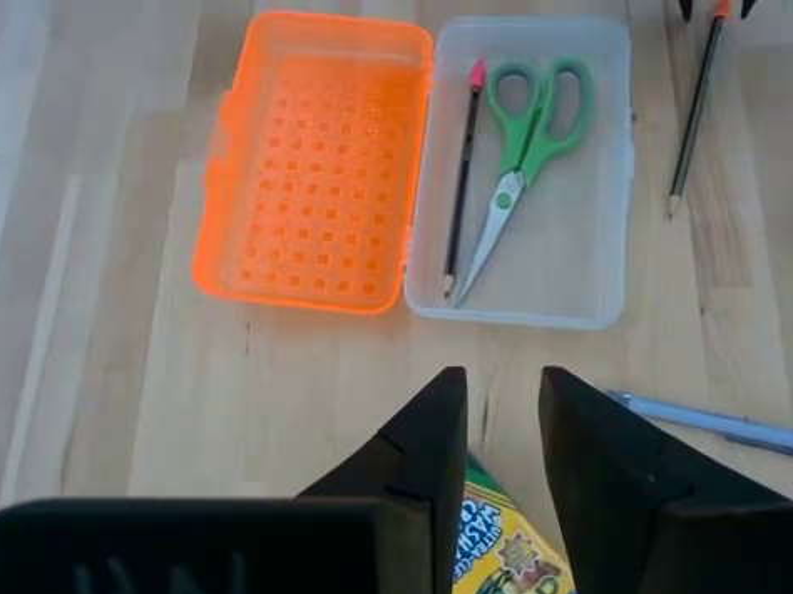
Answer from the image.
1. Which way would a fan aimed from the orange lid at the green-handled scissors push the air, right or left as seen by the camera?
right
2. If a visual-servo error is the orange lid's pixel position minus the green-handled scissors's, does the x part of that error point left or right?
left
